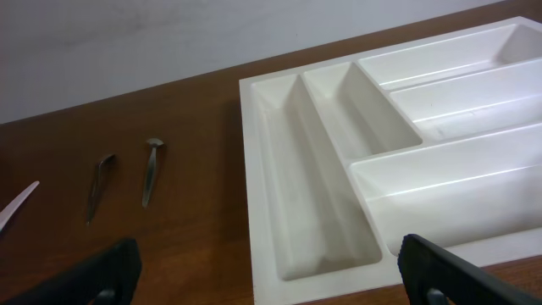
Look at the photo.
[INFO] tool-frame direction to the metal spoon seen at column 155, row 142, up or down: down
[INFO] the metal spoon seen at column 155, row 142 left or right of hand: left
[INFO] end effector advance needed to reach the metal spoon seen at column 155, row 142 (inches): 13
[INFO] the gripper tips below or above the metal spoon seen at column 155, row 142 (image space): below
